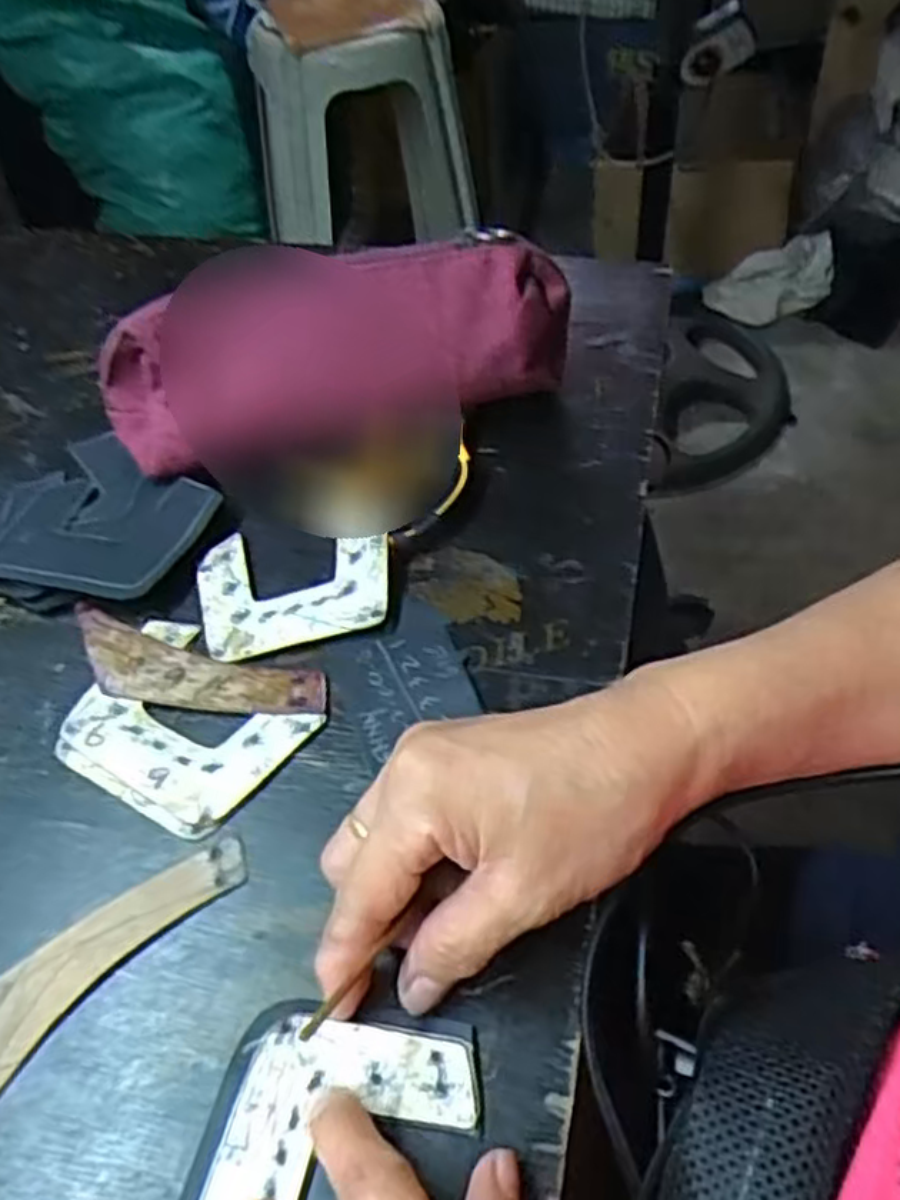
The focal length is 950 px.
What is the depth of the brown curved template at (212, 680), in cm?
40.5
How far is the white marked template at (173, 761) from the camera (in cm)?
38.9
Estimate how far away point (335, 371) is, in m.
0.446
